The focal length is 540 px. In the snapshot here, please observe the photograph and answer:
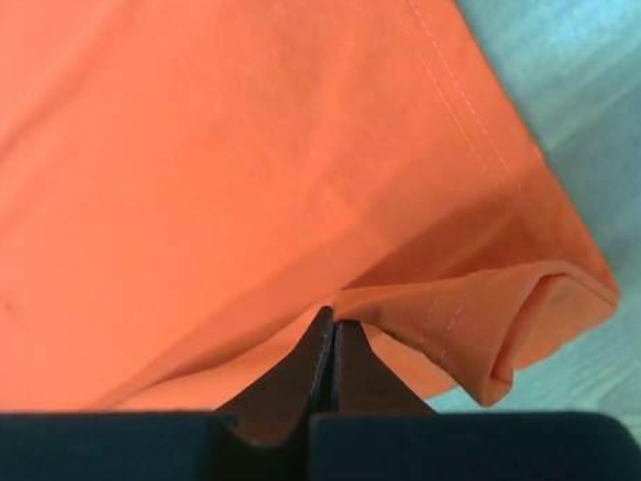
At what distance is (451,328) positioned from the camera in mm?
151

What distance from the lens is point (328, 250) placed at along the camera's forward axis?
21.7 cm

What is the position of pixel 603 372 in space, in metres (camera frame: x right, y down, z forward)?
(0.100, 0.047, 0.185)

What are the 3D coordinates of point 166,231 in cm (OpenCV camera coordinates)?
(-6.9, -0.4, 24.9)

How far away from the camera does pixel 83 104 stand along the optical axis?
0.817ft

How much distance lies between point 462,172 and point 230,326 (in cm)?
12.6

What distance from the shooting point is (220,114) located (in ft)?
0.725

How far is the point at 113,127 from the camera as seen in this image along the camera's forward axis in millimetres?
245

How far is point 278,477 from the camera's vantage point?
4.7 cm

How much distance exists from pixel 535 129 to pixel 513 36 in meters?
0.030

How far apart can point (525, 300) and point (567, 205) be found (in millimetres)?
39

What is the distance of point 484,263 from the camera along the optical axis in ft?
0.628

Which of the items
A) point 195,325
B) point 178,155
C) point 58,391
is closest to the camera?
point 178,155

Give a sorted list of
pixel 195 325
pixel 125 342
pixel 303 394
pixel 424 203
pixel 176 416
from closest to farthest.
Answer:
pixel 176 416 < pixel 303 394 < pixel 424 203 < pixel 195 325 < pixel 125 342

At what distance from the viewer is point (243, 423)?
7.4 cm

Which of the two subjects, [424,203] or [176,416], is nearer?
[176,416]

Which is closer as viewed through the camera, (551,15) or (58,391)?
(551,15)

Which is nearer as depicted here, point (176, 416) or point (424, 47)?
point (176, 416)

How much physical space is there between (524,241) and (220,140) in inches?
4.93

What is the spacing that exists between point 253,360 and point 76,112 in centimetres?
13.7

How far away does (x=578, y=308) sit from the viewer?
169 millimetres

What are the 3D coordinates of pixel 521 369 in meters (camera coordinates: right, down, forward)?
(0.075, 0.048, 0.197)

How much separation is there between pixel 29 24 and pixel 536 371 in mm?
259
